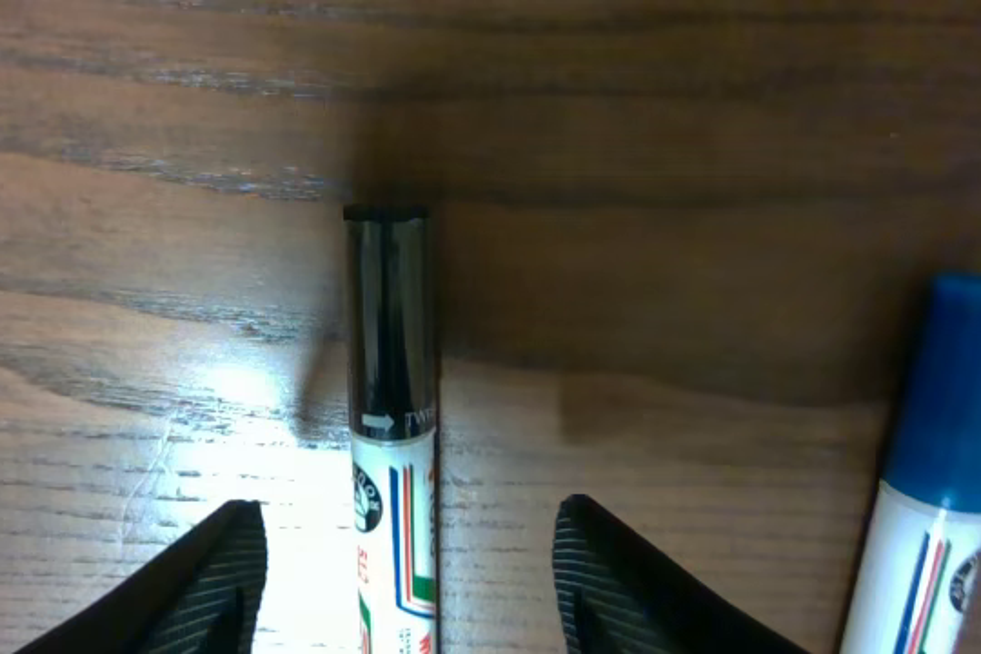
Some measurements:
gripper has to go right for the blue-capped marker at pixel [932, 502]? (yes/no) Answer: Yes.
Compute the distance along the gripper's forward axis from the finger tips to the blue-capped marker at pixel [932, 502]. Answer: Something like 7 mm.
